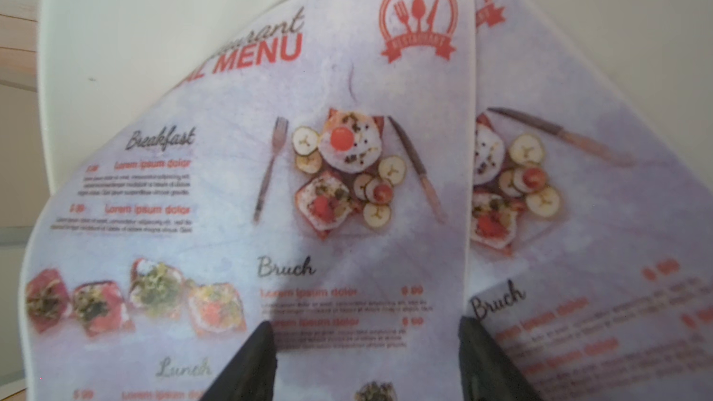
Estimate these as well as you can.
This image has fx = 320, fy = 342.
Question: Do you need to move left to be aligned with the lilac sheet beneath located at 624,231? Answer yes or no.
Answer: no

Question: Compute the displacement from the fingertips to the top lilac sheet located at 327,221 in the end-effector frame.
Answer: left: 2 cm, then up: 3 cm, then forward: 1 cm

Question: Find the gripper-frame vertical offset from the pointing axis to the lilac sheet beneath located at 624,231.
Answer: up: 4 cm

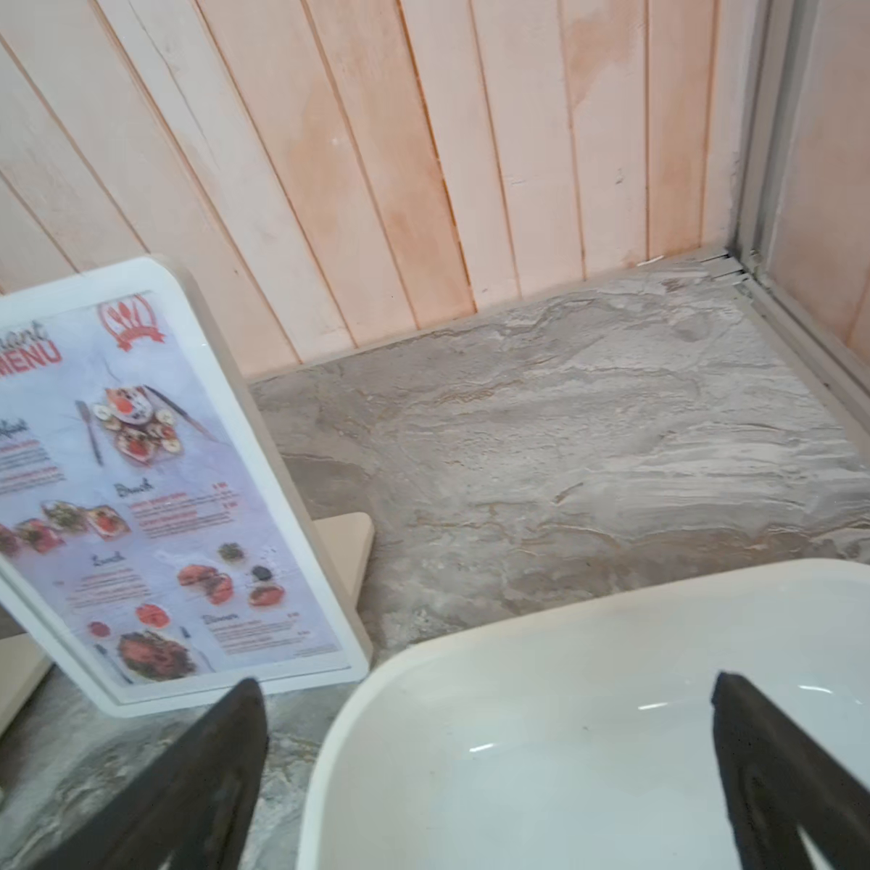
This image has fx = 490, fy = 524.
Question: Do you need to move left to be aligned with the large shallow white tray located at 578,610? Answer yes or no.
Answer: no

